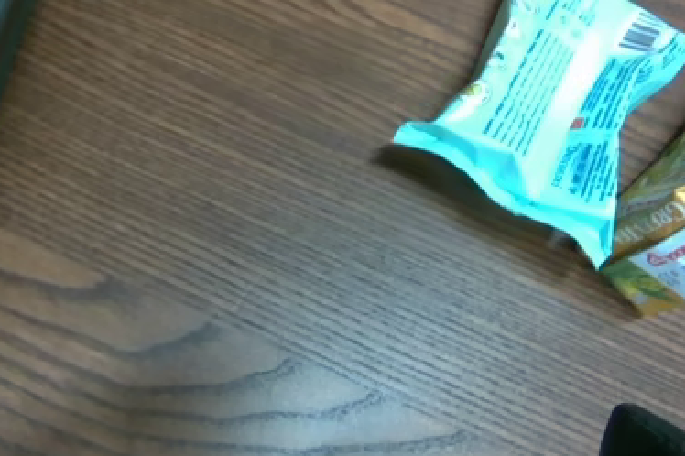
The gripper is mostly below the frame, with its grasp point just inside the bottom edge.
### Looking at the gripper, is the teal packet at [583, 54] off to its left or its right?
right

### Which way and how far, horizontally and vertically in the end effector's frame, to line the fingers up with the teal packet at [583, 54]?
11.9cm right, 3.2cm up

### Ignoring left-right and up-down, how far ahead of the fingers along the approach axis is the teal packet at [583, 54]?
16.7cm

